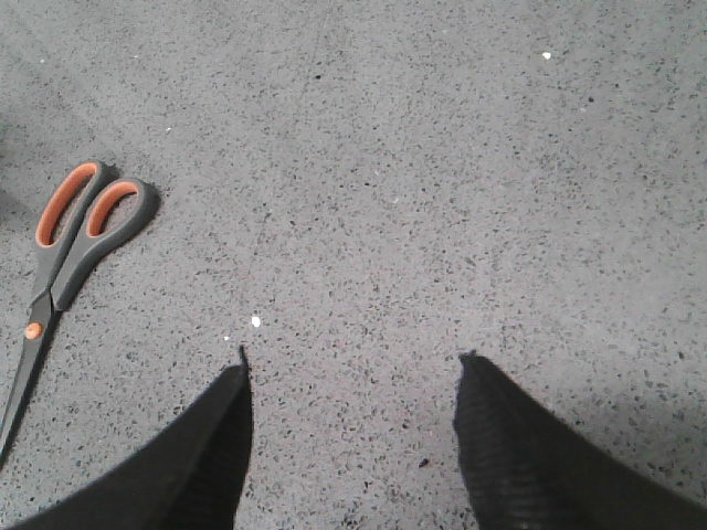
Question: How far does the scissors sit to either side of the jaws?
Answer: Approximately 7in to the left.

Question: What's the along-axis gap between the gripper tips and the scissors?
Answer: 9in from the fingertips.

